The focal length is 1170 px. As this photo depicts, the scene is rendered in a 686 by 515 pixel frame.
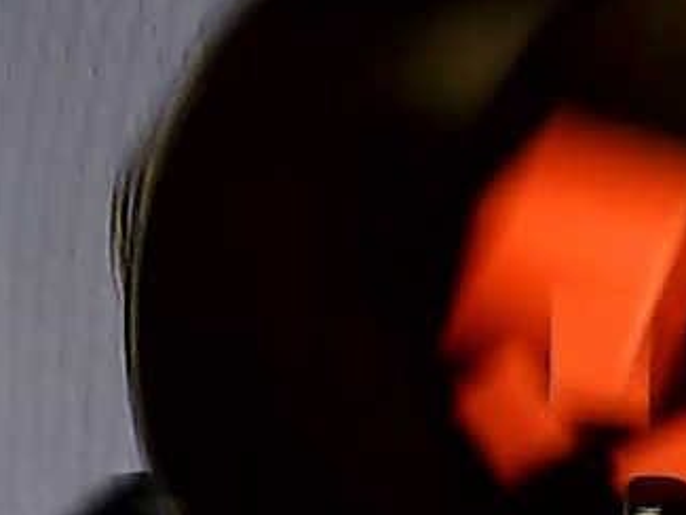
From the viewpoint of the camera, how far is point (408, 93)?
23.5cm

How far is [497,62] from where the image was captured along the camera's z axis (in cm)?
23.3

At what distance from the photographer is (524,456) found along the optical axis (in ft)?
0.774

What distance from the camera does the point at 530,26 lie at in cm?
22.9

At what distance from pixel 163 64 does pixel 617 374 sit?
0.140 metres

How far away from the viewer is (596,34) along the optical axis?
0.742 feet

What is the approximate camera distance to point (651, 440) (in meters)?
0.218

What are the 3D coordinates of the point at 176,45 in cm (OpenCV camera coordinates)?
(-4.2, -5.3, 28.1)

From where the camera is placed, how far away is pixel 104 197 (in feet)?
0.998

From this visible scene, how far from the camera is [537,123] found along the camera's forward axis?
23.6 cm

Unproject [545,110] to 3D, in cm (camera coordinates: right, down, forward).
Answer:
(4.1, -3.0, 23.5)

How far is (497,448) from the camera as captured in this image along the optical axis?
239 mm

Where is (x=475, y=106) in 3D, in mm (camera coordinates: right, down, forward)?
(27, -31, 237)
